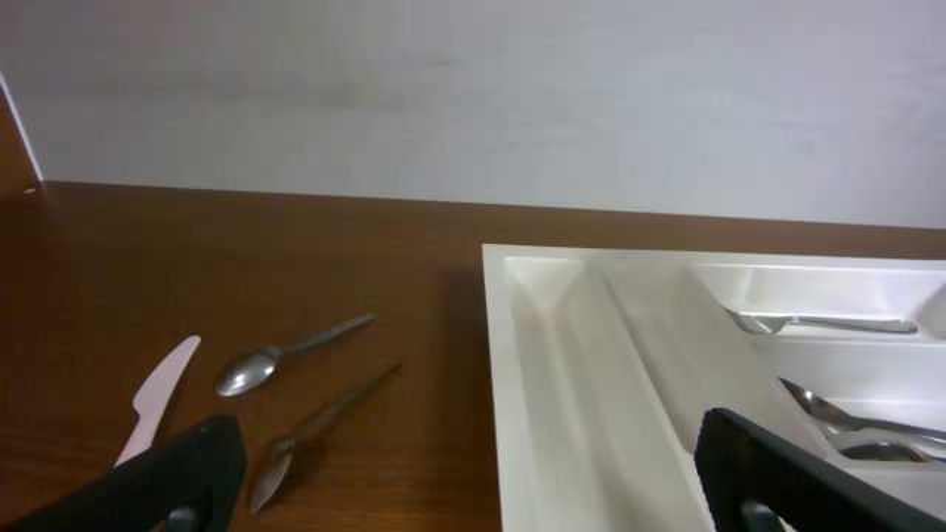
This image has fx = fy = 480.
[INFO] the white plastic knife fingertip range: 0.309 m.
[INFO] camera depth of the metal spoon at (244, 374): 0.323 m.
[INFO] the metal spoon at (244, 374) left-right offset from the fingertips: 0.156 m to the left.
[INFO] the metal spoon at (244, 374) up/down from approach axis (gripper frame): 0.136 m down.
